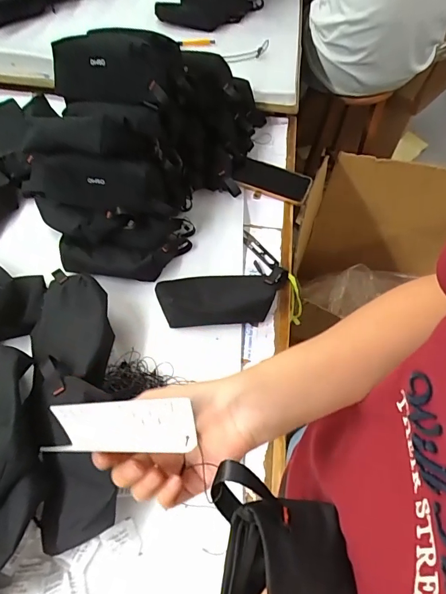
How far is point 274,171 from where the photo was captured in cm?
81.6

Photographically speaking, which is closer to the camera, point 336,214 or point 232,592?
point 232,592

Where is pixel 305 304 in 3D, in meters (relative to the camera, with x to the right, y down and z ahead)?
(0.172, 0.016, 0.841)

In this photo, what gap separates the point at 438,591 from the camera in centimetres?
19.4

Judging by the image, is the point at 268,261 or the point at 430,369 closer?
the point at 430,369

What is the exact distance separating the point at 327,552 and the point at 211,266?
0.485m

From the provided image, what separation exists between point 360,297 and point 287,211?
1.928 feet

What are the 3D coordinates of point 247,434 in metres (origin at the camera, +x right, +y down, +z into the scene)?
(0.017, 0.094, 0.278)

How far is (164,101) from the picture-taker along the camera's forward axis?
0.622 meters

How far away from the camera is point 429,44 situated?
1.125 m

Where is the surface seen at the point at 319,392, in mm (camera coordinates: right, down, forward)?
(70, 70, 295)

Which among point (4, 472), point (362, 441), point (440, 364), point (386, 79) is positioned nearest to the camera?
point (440, 364)

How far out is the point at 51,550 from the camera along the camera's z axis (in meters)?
0.460

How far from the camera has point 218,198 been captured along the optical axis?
2.502 feet

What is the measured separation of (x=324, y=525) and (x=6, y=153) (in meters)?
0.799

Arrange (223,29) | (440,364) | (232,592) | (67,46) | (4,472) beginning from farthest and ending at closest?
(223,29) > (67,46) > (4,472) > (232,592) > (440,364)

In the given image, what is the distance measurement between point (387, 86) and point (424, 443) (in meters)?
1.275

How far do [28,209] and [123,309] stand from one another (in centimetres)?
27.5

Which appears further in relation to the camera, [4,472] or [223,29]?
[223,29]

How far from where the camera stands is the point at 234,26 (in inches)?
39.79

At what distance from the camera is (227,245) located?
28.24 inches

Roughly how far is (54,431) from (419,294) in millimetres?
408

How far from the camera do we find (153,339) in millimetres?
608
